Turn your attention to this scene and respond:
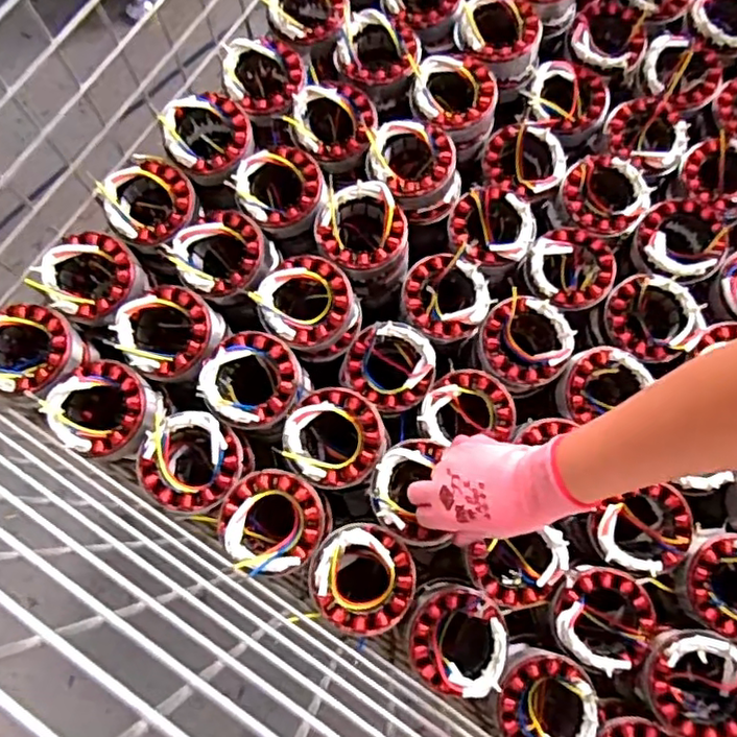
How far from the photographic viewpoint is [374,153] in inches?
25.18

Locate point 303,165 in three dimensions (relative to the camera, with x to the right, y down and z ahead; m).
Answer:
(-0.064, -0.201, 0.648)

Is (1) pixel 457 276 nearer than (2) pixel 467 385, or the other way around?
(2) pixel 467 385

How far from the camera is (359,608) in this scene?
0.55m

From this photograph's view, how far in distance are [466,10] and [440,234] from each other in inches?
8.94

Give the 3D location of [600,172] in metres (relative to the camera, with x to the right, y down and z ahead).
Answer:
(0.243, -0.205, 0.685)

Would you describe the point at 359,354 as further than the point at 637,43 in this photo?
No

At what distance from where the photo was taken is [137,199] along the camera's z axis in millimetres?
665

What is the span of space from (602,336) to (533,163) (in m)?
0.22

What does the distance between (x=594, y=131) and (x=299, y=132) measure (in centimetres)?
32.4

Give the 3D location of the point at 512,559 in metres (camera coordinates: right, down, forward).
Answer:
(0.134, 0.178, 0.614)

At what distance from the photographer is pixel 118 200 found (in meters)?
0.63

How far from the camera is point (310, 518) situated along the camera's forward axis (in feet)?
1.81

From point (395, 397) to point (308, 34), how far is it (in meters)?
0.38

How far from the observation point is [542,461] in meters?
0.47

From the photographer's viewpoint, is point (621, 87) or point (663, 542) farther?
point (621, 87)

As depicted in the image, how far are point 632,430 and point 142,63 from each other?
0.51 m

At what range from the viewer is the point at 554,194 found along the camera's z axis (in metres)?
0.70

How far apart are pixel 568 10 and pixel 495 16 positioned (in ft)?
0.29

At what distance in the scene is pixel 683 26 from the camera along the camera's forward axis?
74.0 centimetres

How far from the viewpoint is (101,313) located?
2.009 feet
